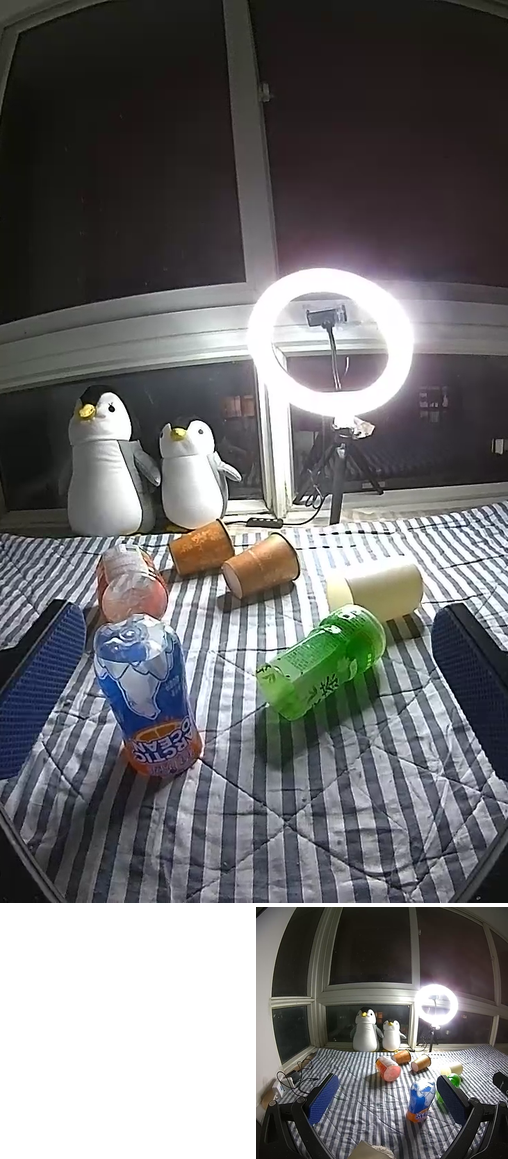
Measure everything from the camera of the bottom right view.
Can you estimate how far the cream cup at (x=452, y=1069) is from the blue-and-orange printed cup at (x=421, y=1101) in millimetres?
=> approx. 279 mm
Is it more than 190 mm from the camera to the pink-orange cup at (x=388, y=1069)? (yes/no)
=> yes
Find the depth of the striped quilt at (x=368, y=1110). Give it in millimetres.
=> approx. 313 mm
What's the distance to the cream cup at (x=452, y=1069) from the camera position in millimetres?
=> approx. 430 mm
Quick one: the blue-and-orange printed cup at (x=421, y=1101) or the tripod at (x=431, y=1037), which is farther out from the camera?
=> the tripod
